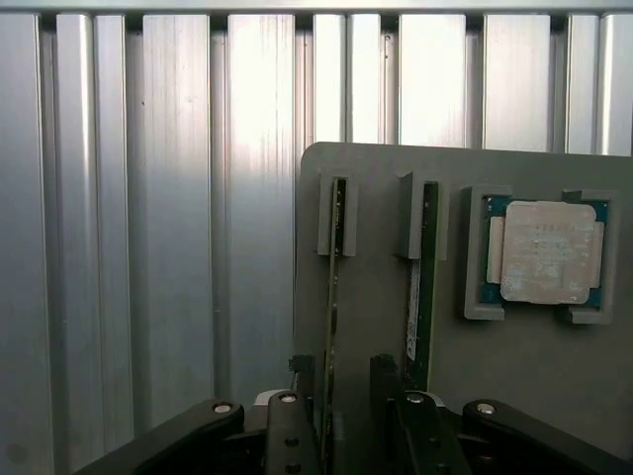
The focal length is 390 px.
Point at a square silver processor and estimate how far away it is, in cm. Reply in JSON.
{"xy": [548, 253], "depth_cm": 16.3}
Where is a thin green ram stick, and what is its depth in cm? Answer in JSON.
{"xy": [332, 297], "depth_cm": 16.8}
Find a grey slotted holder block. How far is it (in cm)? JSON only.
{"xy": [386, 327], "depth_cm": 17.8}
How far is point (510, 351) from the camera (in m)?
0.178
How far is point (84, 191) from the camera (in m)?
0.185
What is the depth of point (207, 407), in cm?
9.7
